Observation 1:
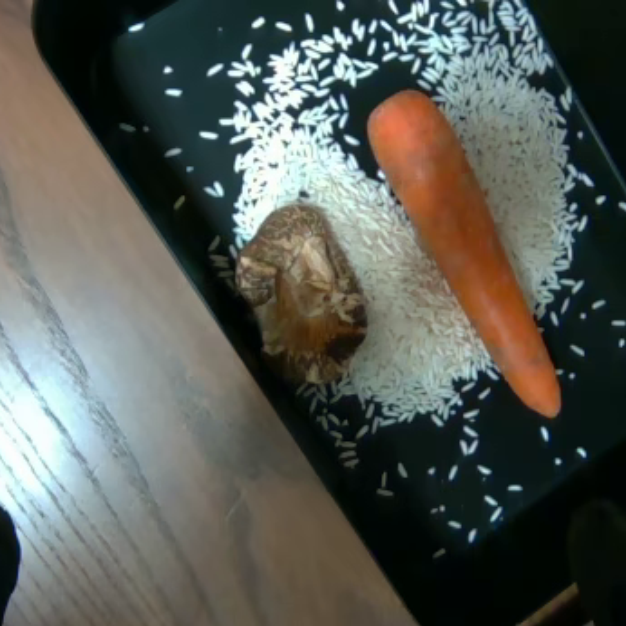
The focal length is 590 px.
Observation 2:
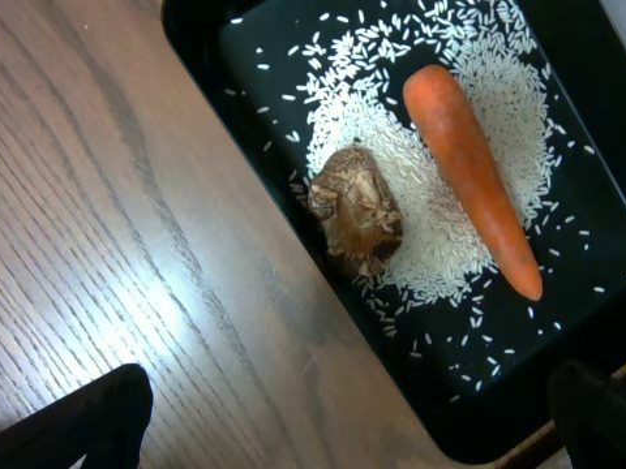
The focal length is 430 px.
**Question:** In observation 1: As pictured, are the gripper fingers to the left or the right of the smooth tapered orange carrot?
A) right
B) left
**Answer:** B)

